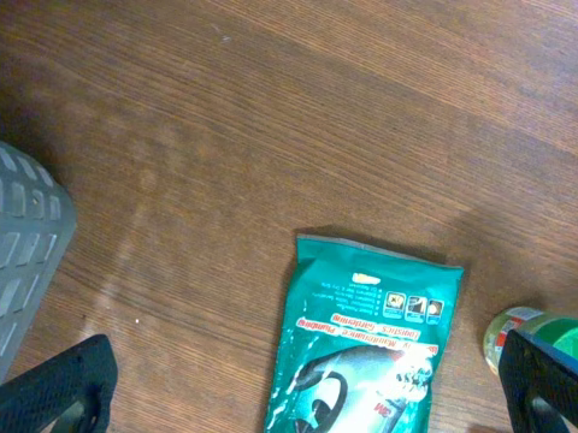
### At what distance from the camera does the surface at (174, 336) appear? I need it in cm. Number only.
33.1

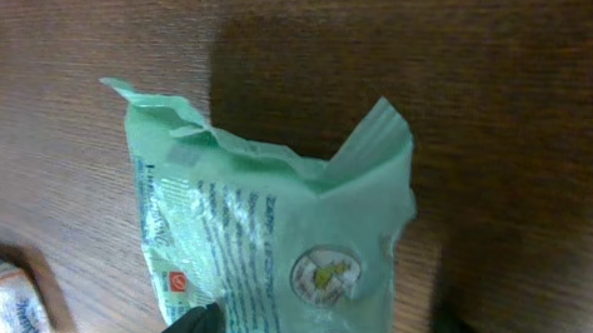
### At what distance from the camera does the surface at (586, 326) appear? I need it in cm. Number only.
7.5

